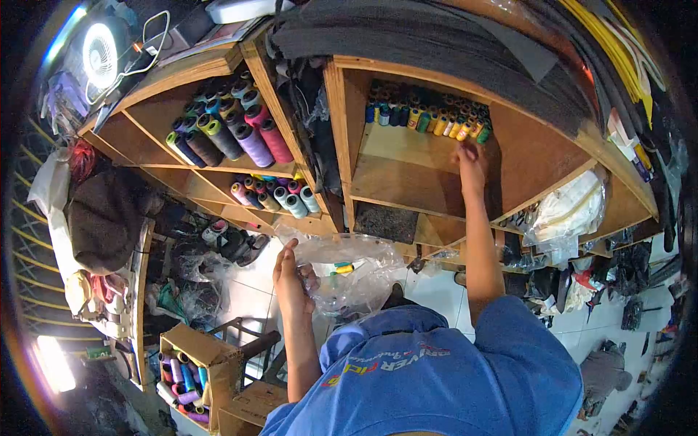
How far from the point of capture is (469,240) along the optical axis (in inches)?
14.88

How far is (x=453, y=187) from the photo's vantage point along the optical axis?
1.478 feet

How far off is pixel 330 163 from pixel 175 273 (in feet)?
4.577

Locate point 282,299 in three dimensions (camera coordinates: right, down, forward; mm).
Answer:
(-107, 128, 327)

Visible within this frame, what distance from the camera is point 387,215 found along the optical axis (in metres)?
0.734

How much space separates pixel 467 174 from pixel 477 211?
7.5 centimetres

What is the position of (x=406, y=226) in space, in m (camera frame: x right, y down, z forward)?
(0.189, 0.026, 0.716)

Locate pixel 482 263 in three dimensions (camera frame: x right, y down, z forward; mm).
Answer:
(237, 79, 342)

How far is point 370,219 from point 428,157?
319mm

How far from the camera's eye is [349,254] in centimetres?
45.6

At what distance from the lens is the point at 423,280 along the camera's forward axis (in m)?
1.270

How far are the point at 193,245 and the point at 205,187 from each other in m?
0.600

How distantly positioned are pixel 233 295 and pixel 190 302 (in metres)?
0.336

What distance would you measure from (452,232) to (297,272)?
1.845 ft

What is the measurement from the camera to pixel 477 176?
1.253 feet

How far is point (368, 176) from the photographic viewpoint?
18.65 inches

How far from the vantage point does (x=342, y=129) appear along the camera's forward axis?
306 millimetres

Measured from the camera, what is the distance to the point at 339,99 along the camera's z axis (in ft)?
0.812
